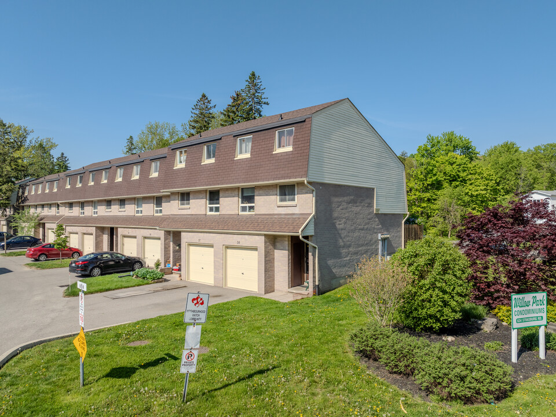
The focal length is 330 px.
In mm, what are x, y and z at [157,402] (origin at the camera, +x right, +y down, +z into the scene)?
(-2457, 3952, 6811)

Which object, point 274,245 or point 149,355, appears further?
point 274,245

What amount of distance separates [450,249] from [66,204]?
142 feet

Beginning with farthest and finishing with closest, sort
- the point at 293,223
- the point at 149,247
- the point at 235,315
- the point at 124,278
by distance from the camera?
the point at 149,247
the point at 124,278
the point at 293,223
the point at 235,315

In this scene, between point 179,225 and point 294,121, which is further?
point 179,225

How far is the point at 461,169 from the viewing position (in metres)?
40.8

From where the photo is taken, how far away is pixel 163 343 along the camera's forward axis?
10050mm

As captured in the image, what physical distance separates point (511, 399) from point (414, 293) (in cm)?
364

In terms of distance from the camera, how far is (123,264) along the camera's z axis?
78.5ft

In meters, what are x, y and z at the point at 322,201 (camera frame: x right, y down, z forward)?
(2.33, -0.38, 17.37)

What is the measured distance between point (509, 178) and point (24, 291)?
71.5 metres

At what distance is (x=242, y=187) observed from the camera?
1986 cm

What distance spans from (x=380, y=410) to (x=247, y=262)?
12.6 m

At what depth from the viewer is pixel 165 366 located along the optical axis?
8495mm

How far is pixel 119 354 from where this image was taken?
9199mm

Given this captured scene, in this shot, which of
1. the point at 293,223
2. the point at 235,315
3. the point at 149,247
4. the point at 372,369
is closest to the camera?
the point at 372,369

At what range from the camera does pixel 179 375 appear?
8.03 m

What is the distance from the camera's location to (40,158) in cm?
7329

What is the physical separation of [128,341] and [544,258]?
13512mm

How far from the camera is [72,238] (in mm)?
36456

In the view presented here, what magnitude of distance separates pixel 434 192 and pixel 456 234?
103ft

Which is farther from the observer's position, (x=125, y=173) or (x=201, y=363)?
(x=125, y=173)

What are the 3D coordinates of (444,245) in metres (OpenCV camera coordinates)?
(5.13, 1.13, 10.30)
